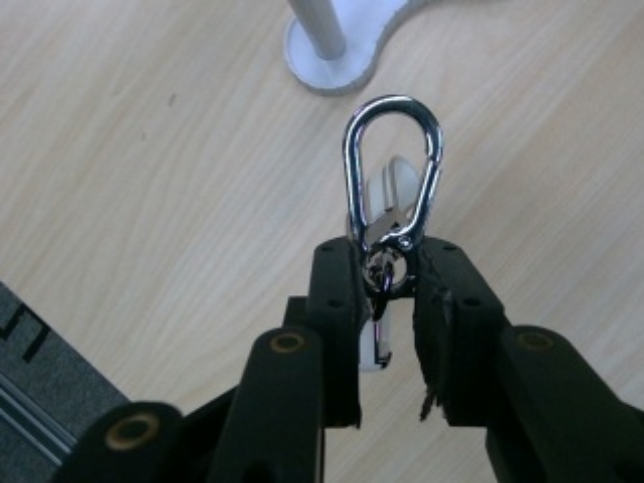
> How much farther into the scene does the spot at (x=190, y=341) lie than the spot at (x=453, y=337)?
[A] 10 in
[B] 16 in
A
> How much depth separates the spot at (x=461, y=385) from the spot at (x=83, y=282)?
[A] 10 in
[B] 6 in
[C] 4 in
A
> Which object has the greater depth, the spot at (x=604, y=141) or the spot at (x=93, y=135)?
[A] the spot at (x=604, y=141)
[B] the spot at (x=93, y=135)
B
